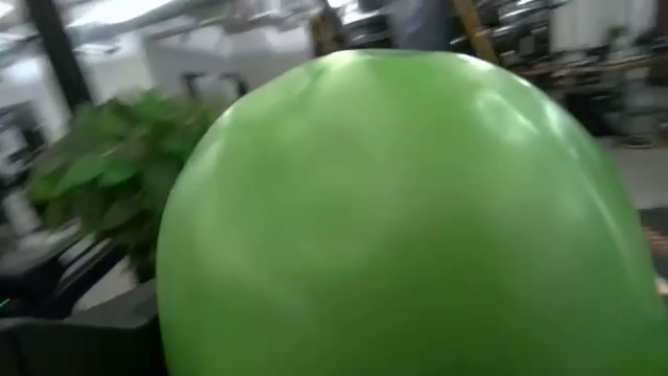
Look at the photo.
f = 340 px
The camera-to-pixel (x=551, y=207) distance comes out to 5.2cm.
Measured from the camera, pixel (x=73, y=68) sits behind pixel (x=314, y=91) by 34.6cm.
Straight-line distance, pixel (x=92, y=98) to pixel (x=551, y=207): 50.9cm.
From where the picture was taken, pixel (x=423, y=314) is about 4.9cm away.
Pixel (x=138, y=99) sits 31.0cm from the camera.
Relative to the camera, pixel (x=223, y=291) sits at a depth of 5.4cm.
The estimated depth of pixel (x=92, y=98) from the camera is 41.8cm.
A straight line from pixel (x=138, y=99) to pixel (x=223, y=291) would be 31.8cm long.
